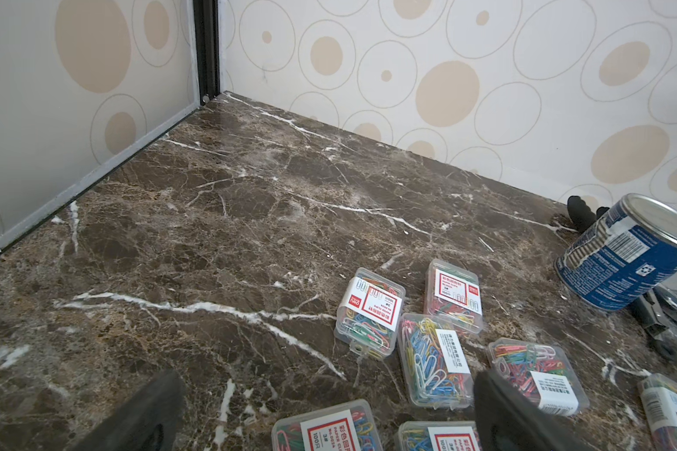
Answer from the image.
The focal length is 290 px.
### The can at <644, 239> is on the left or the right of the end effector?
right

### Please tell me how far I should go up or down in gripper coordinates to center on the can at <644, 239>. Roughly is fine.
0.07 m down

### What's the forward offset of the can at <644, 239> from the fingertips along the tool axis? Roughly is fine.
~0.21 m

